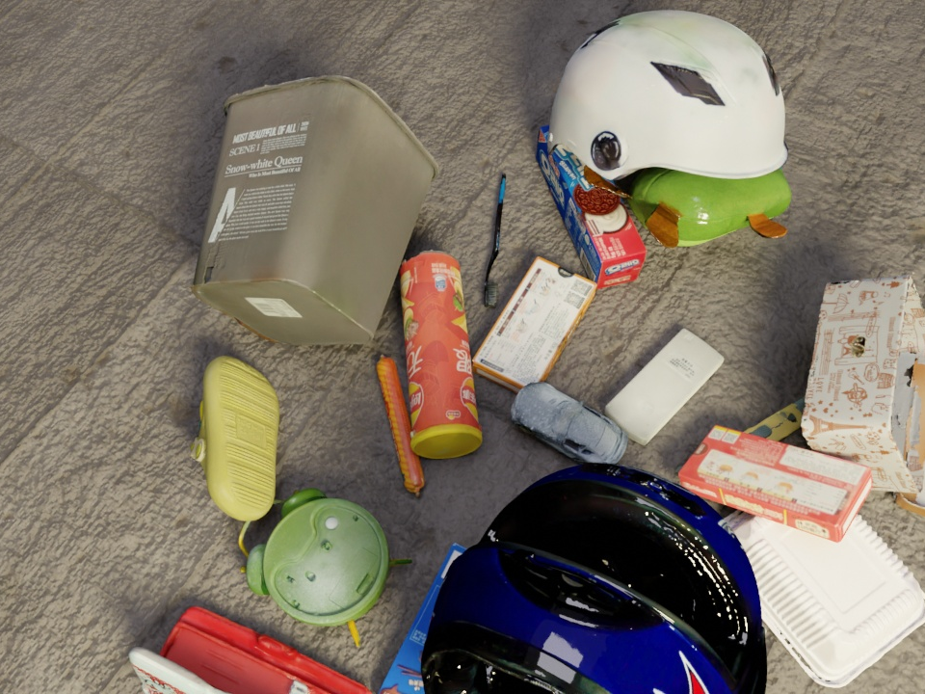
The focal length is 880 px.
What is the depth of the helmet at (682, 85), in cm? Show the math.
Edges: (553, 100), (784, 102)
Actual span across the line of sight ~ 24.2 cm
Apparent span = sqrt((784 - 553)**2 + (102 - 100)**2) = 231 px
Distance = focal length * actual span / apparent span = 880 * 24.2 / 231 = 92.2 cm
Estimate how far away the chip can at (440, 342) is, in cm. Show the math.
Edges: (431, 250), (446, 458)
Actual span across the line of sight ~ 21.8 cm
Apparent span = sqrt((446 - 431)**2 + (458 - 250)**2) = 209 px
Distance = focal length * actual span / apparent span = 880 * 21.8 / 209 = 91.8 cm
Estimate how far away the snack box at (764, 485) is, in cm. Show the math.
Edges: (692, 453), (860, 508)
Actual span across the line of sight ~ 16.3 cm
Apparent span = sqrt((860 - 692)**2 + (508 - 453)**2) = 177 px
Distance = focal length * actual span / apparent span = 880 * 16.3 / 177 = 81.0 cm
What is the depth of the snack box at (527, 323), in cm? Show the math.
Edges: (567, 270), (500, 384)
Actual span across the line of sight ~ 14.3 cm
Apparent span = sqrt((567 - 500)**2 + (384 - 270)**2) = 132 px
Distance = focal length * actual span / apparent span = 880 * 14.3 / 132 = 95.3 cm
